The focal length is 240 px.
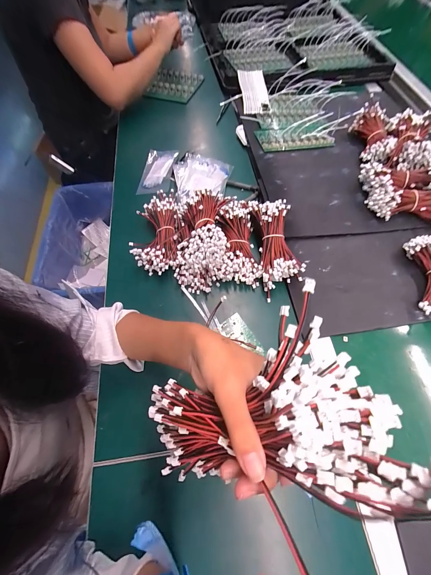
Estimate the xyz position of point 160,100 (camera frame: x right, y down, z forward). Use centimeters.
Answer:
(-16.5, -55.9, 71.7)

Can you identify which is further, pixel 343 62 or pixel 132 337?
pixel 343 62

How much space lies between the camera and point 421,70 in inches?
45.05

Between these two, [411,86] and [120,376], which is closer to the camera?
[120,376]

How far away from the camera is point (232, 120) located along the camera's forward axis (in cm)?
64.6

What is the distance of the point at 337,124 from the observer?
59.5 centimetres

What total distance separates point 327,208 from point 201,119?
0.461m

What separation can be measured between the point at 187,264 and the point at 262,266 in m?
0.135

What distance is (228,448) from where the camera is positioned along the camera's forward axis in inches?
6.46

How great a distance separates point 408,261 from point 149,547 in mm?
572

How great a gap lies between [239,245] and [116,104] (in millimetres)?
549

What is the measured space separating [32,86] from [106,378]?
83.6cm

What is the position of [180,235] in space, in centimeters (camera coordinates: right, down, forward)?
(-6.9, -10.1, 46.8)

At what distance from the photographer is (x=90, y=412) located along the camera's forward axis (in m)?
0.445

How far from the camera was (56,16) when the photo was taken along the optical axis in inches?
20.13

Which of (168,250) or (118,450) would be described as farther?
(168,250)

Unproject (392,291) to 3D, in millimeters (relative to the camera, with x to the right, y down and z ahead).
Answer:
(325, 6, 442)

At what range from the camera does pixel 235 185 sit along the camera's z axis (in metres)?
0.566

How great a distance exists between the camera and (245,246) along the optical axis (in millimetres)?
460

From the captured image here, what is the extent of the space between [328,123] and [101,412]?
2.512ft

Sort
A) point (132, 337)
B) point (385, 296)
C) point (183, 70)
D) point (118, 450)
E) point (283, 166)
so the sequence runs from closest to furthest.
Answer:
point (132, 337) < point (118, 450) < point (385, 296) < point (283, 166) < point (183, 70)

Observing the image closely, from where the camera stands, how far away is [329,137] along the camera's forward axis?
60.7 centimetres

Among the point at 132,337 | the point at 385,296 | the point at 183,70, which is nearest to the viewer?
the point at 132,337
